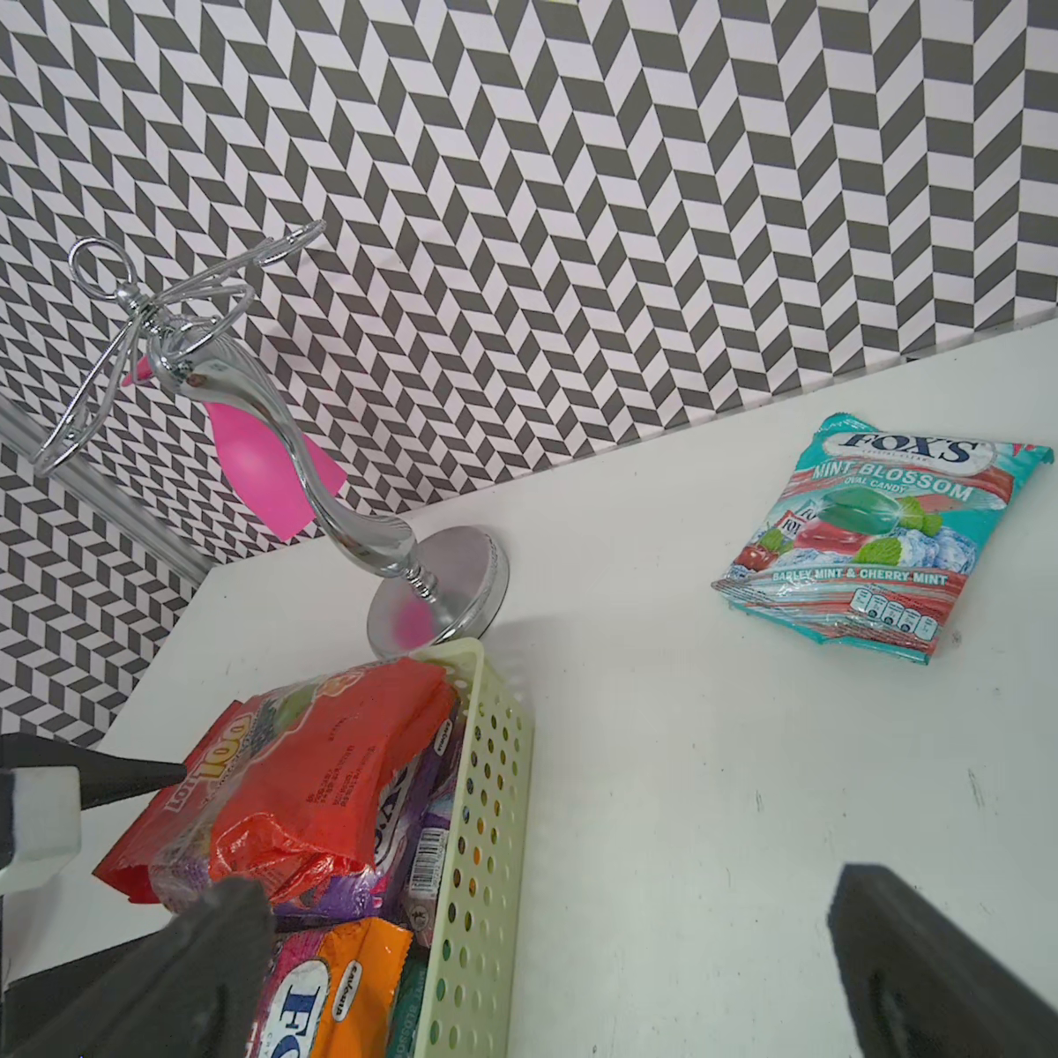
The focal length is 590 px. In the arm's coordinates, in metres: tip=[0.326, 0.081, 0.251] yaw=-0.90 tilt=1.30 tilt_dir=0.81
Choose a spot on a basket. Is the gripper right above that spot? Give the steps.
Basket: at (472, 960)
Going straight down, the gripper lands: below the picture
Offset right in the picture ≈ -0.123 m
Offset up in the picture ≈ 0.045 m
Picture right, in the arm's axes = (cos(yaw), sin(yaw)) = (cos(-0.90), sin(-0.90)) = (0.622, -0.783)
Picture up, in the arm's axes = (-sin(yaw), cos(yaw)) = (0.783, 0.622)
Move = offset right × picture right + offset up × picture up = -0.123 × (0.622, -0.783) + 0.045 × (0.783, 0.622) = (-0.041, 0.124) m
New position = tip + move = (0.326, 0.081) + (-0.041, 0.124) = (0.285, 0.205) m
Length of the move = √((-0.041)² + 0.124²) = 0.131 m
Lined up (within 0.02 m)? 0.131 ≥ 0.02, so no
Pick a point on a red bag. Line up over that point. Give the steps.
Red bag: at (271, 809)
Going straight down, the gripper lands: below the picture
Offset right in the picture ≈ -0.201 m
Offset up in the picture ≈ 0.099 m
Picture right, in the arm's axes = (cos(yaw), sin(yaw)) = (cos(-0.90), sin(-0.90)) = (0.622, -0.783)
Picture up, in the arm's axes = (-sin(yaw), cos(yaw)) = (0.783, 0.622)
Move = offset right × picture right + offset up × picture up = -0.201 × (0.622, -0.783) + 0.099 × (0.783, 0.622) = (-0.048, 0.219) m
New position = tip + move = (0.326, 0.081) + (-0.048, 0.219) = (0.278, 0.300) m
Length of the move = √((-0.048)² + 0.219²) = 0.224 m
Lined up to begin with (within 0.02 m)? 0.224 ≥ 0.02, so no
